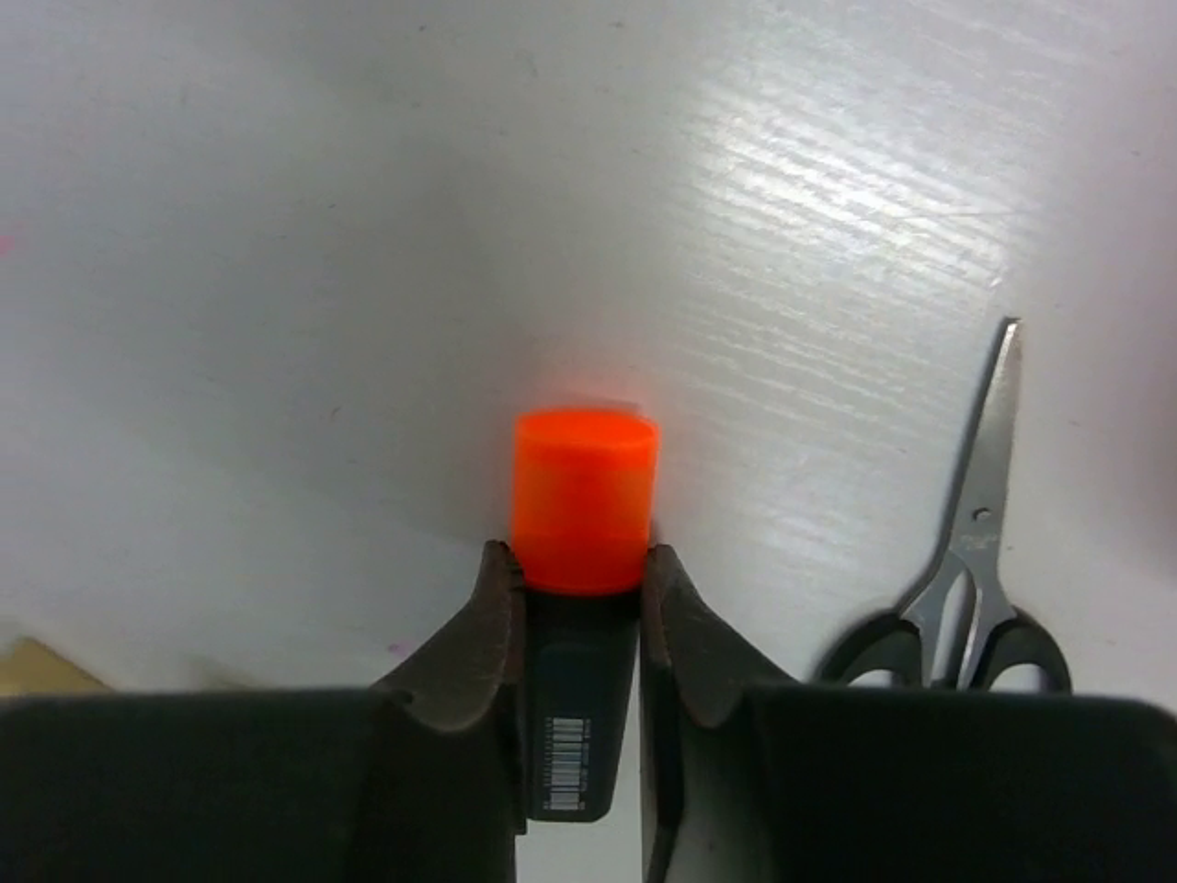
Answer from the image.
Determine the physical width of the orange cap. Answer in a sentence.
The orange cap measures 0.025 m across.

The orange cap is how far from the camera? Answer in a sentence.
The z-distance from the camera to the orange cap is 0.124 m.

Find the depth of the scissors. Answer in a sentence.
From the lens, the scissors is about 0.157 m away.

